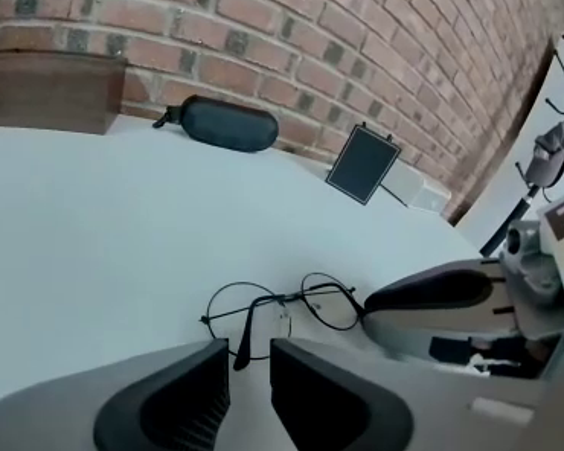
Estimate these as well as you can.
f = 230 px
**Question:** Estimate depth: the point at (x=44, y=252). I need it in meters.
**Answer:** The camera is 0.103 meters from the point at (x=44, y=252).

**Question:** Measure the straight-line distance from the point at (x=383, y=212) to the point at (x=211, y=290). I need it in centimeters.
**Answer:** About 38.9 centimeters, straight-line.

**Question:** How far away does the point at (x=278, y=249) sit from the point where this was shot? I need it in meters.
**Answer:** Roughly 0.214 meters.

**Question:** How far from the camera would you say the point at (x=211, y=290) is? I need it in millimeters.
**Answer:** The point at (x=211, y=290) sits about 148 millimeters away.

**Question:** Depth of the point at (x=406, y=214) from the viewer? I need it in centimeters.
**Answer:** Approximately 51.5 centimeters.

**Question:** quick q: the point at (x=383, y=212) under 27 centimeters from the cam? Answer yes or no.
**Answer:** No.

